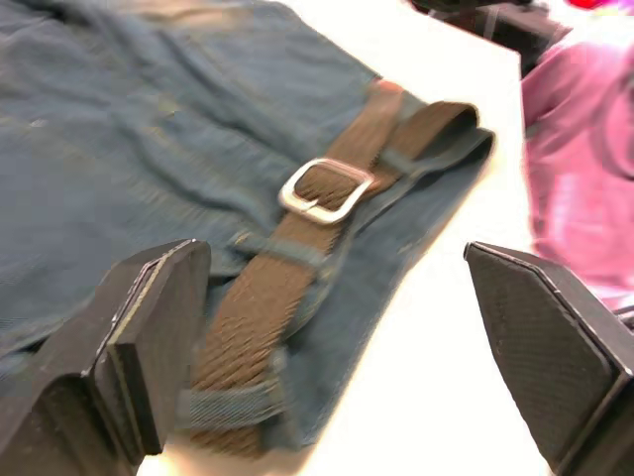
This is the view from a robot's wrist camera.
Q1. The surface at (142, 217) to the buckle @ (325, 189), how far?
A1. 110 millimeters

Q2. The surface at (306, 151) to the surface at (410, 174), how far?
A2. 81 millimeters

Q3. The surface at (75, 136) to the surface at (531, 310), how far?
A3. 282 millimeters

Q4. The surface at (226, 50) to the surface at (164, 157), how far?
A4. 175 millimeters

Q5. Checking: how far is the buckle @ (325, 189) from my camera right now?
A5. 246 millimeters

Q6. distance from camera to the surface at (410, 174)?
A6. 297 millimeters

